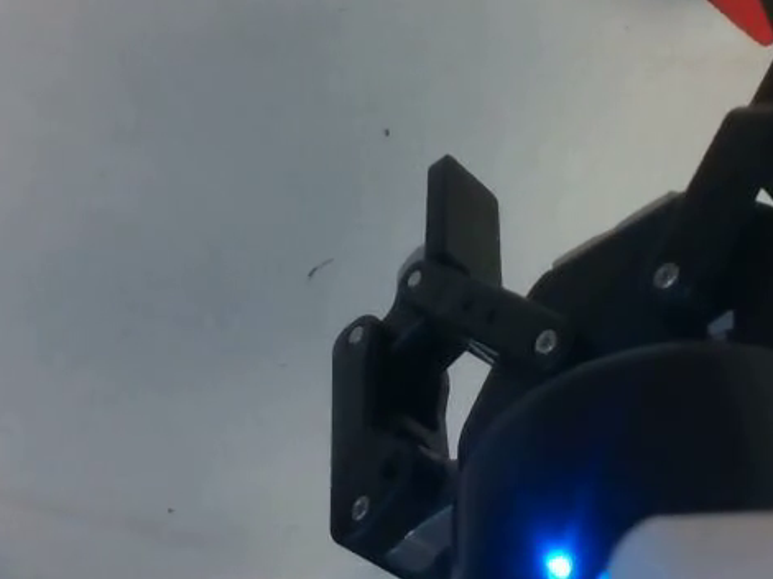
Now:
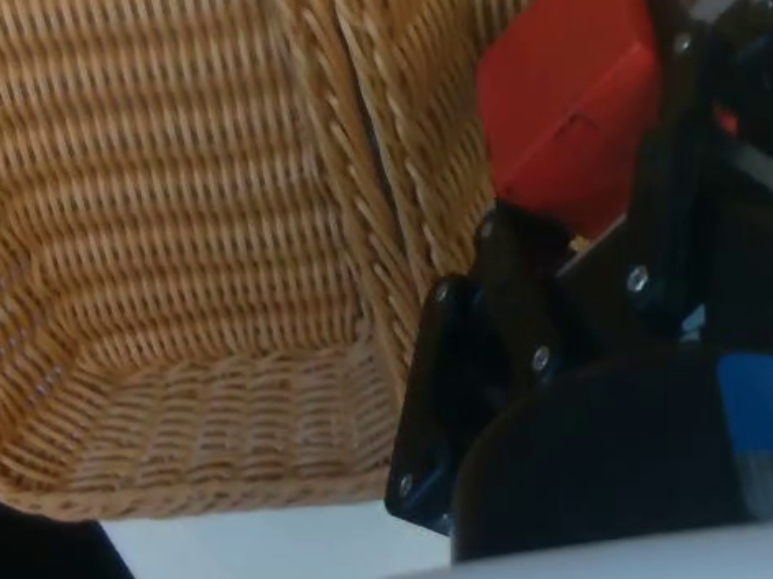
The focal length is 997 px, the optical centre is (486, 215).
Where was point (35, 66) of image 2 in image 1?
out of view
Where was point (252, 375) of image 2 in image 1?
out of view
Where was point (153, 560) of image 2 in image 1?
out of view
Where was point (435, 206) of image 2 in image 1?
out of view
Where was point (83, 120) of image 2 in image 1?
out of view
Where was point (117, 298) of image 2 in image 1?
out of view
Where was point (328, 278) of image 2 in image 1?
out of view
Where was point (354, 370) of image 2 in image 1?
out of view
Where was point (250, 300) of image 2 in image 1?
out of view
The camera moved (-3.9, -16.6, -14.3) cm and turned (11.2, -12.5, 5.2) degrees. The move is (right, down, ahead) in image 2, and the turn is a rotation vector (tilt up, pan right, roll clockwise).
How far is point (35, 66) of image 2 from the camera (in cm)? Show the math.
Same point in image 1: out of view, so can't triangulate
Depth ≈ 37.2 cm
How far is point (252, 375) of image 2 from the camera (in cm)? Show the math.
Same point in image 1: out of view, so can't triangulate
Depth ≈ 43.2 cm
